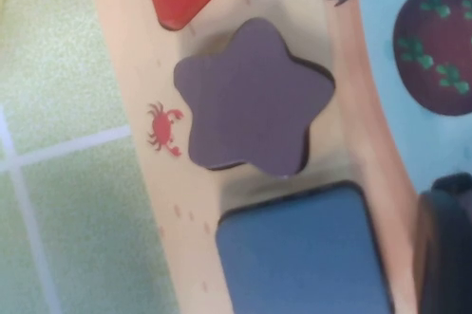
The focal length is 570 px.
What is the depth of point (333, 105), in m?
0.129
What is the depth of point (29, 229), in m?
0.134
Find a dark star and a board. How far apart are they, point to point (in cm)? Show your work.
Dark star: at (250, 102), depth ≈ 12.3 cm
Board: at (366, 71), depth ≈ 12.9 cm
Offset in the image plane ≈ 2.7 cm
Depth offset = 12.9 − 12.3 = 0.6 cm
Distance = √(offset in the image plane² + depth offset²) = √(2.7² + 0.6²) = 2.8 cm
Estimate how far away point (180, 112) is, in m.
0.131
